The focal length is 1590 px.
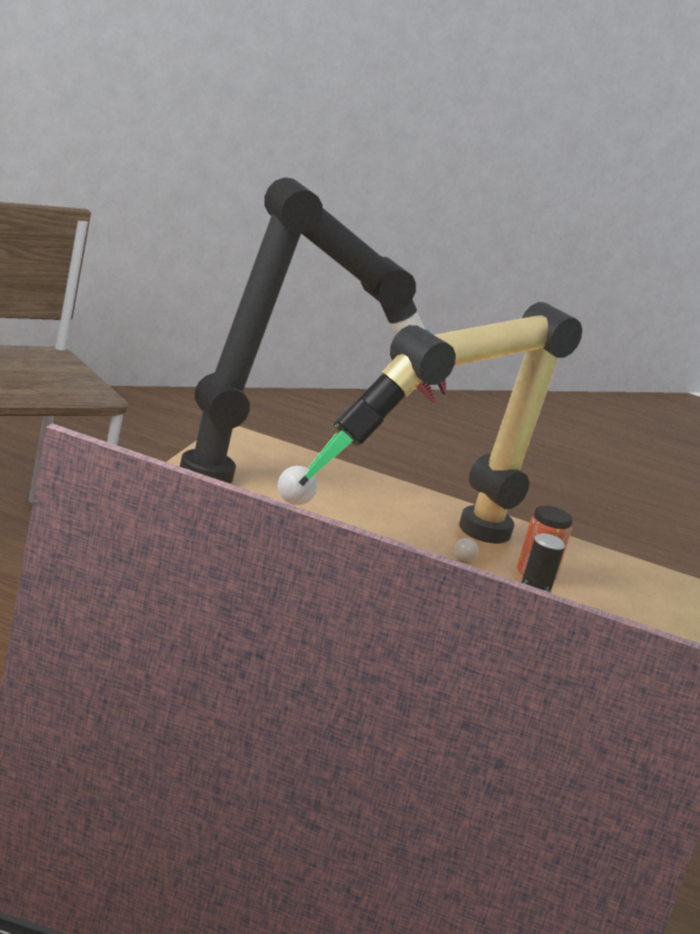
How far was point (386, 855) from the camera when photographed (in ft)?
8.021

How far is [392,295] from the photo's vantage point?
116.86 inches

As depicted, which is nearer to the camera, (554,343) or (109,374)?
(554,343)

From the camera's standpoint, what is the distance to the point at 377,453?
5511 mm

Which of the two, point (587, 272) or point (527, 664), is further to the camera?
point (587, 272)

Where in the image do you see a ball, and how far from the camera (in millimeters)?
(466, 550), 2835 millimeters

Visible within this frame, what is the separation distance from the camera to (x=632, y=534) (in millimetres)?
5354

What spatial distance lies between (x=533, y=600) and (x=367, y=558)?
0.811 ft

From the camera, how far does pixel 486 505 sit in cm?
296.7

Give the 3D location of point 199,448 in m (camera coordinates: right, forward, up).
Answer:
(-0.275, 2.911, 0.034)

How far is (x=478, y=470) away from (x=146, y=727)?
2.721ft

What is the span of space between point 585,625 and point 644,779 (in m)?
0.246

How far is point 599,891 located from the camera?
235.7cm

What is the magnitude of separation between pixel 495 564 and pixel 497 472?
0.577ft

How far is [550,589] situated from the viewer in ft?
8.864

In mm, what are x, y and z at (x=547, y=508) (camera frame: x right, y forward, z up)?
(353, 2855, -74)

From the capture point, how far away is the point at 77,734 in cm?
254.7

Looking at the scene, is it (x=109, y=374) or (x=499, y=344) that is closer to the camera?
(x=499, y=344)
